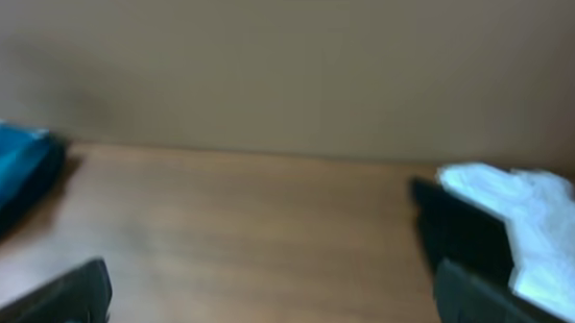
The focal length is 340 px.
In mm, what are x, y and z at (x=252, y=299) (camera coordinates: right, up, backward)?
(-50, -193, -476)

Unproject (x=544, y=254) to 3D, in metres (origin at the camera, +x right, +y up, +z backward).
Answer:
(0.354, -0.129, -0.474)

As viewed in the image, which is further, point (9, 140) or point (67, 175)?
point (67, 175)

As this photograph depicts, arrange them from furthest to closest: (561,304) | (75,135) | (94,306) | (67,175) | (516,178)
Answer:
(75,135) > (67,175) > (516,178) > (561,304) > (94,306)

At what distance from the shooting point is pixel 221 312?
0.47m

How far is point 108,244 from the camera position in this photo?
0.55m

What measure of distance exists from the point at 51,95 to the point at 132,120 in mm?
154

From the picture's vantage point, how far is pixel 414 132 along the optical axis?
585mm

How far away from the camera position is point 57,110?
0.65 metres

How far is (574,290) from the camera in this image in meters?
0.44

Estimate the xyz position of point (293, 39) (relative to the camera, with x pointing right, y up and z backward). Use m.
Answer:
(0.009, 0.175, -0.478)

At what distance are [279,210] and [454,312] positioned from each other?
49.6 cm

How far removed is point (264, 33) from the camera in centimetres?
47.8

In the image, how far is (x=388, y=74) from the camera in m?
0.50

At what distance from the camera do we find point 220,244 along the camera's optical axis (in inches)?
21.18

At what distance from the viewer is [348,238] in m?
0.54

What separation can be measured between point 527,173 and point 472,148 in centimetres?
10.3

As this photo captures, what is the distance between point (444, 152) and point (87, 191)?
0.66m

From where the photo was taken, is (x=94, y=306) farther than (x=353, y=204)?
No

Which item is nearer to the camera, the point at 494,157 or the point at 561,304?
the point at 561,304

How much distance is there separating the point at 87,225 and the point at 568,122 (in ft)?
2.63

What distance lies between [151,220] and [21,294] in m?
0.21

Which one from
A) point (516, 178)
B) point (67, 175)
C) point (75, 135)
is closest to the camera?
point (516, 178)
